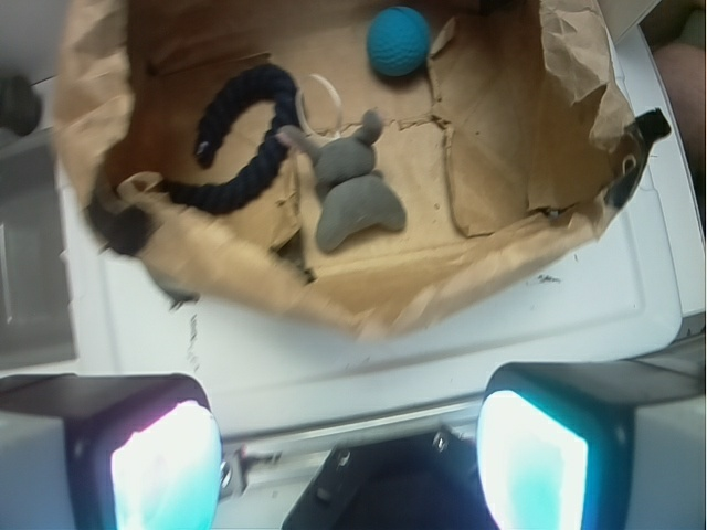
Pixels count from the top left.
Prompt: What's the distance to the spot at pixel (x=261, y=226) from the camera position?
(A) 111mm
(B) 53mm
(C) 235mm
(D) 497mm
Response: (C)

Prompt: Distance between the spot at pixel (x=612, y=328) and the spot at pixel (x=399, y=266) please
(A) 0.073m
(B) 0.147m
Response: (B)

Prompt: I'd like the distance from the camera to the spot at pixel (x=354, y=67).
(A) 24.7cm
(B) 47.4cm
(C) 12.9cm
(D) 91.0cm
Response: (A)

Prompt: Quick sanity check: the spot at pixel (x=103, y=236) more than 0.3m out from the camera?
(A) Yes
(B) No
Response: (B)

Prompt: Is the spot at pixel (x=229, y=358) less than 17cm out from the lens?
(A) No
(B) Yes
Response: (A)

